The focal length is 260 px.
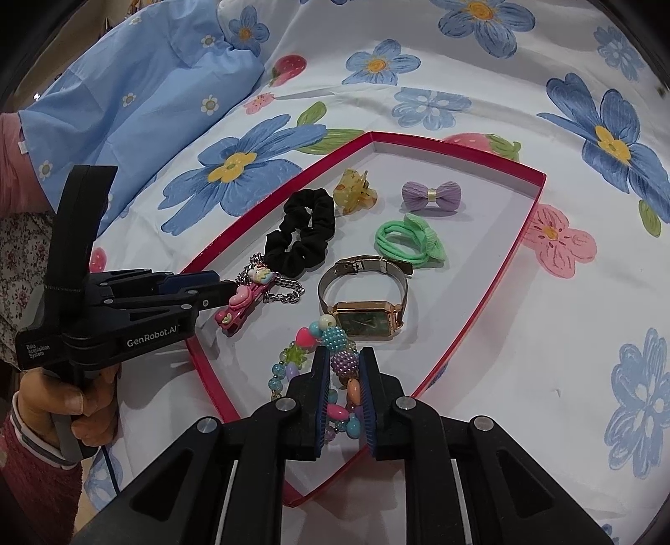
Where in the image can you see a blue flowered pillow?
(138,96)

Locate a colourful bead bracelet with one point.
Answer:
(331,339)

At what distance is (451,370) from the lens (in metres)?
0.126

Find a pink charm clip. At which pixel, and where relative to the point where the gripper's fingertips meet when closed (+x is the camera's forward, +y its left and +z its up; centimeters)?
[238, 303], offset (4.9, 7.5, 2.5)

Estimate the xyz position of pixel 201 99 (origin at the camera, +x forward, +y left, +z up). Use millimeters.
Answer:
(408, 317, 429)

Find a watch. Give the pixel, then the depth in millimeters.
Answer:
(369, 310), 133 millimeters

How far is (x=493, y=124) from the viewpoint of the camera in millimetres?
238

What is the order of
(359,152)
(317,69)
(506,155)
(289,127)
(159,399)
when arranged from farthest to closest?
(317,69) → (289,127) → (359,152) → (506,155) → (159,399)

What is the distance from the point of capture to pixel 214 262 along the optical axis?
22.5 cm

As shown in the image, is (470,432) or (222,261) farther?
(222,261)

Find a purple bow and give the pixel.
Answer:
[431,197]

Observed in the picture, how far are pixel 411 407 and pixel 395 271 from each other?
0.105 m

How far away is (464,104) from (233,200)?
13.06 inches

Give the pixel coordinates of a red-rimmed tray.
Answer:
(481, 302)

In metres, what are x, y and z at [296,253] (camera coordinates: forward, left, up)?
(0.195, 0.033, 0.026)

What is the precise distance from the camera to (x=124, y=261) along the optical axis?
25.8 cm

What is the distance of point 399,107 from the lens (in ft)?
0.978

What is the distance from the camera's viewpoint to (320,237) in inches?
7.78

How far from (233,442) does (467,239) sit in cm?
18.7

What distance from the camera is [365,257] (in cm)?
17.7

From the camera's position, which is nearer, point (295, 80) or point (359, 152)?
point (359, 152)

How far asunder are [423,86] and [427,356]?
402 millimetres

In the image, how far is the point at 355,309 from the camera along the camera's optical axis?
135 millimetres
